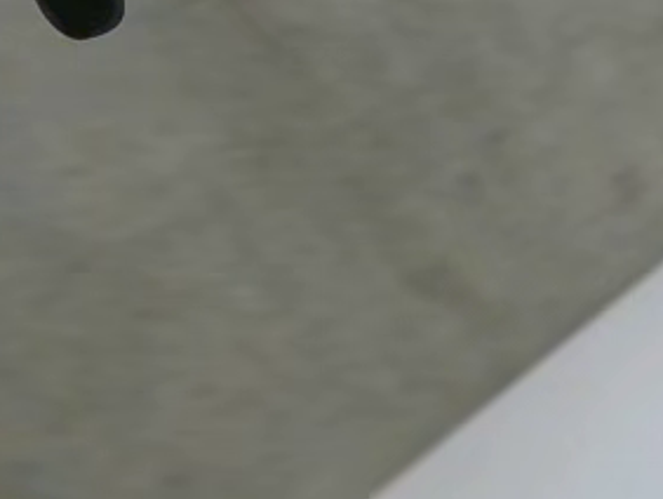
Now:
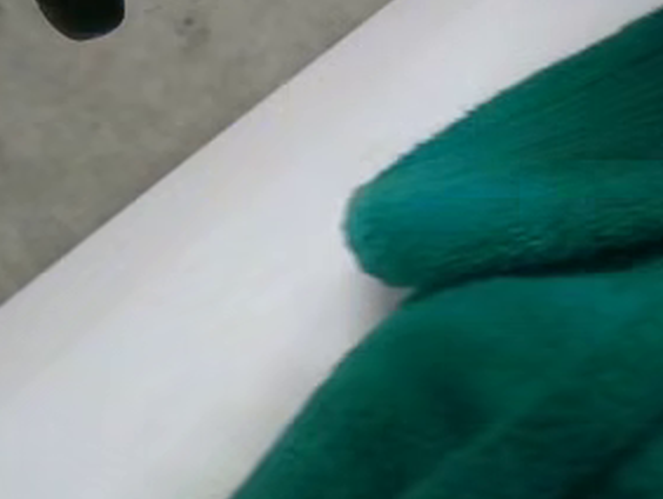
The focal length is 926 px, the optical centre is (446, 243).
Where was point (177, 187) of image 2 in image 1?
[614, 329]
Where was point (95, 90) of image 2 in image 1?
[546, 242]
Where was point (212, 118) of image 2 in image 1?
[641, 262]
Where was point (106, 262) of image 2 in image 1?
[560, 400]
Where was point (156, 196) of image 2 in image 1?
[595, 335]
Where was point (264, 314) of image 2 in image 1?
out of view
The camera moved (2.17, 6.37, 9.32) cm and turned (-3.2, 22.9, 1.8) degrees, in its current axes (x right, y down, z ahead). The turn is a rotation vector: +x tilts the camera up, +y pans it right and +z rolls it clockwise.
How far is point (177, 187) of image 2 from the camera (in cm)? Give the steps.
Match in image 1: (614, 329)
Lens distortion: small
Corrected for the turn = (614, 329) rotated by (3.2, -22.9, -1.8) degrees = (241, 277)
Parallax in y = 277 - 187 = 90 px
Pixels from centre = 277 - 243 = 34 px
Depth = (focal length * move down - pixels from centre * move ahead) / parallax = (926 * 6.37 - 34 * 9.32) / 90 = (5898.62 - 316.88) / 90 = 5581.74 / 90 = 62.0 cm
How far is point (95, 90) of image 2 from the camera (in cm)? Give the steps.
Match in image 1: (546, 242)
Lens distortion: small
Corrected for the turn = (546, 242) rotated by (3.2, -22.9, -1.8) degrees = (166, 191)
Parallax in y = 191 - 90 = 101 px
Pixels from centre = 191 - 243 = -52 px
Depth = (focal length * move down - pixels from centre * move ahead) / parallax = (926 * 6.37 - (-52) * 9.32) / 101 = (5898.62 - (-484.64)) / 101 = 6383.26 / 101 = 63.2 cm
